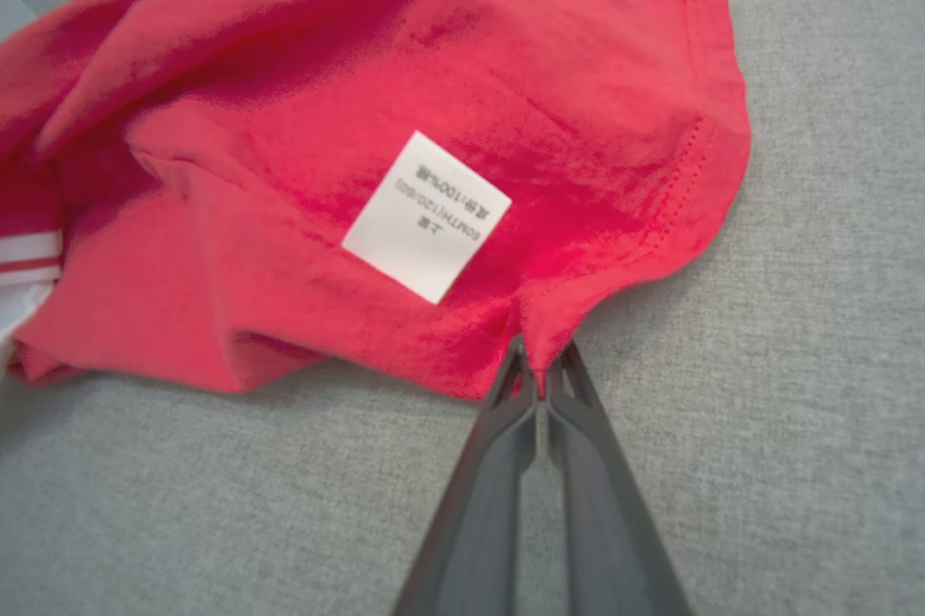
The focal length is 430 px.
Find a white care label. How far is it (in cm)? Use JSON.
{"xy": [435, 208], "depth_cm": 9.8}
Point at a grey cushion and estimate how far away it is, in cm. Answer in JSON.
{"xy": [838, 374], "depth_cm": 9.8}
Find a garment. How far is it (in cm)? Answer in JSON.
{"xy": [193, 126], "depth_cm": 10.8}
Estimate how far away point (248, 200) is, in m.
0.098
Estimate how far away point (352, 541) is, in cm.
10.7
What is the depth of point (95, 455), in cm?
14.1
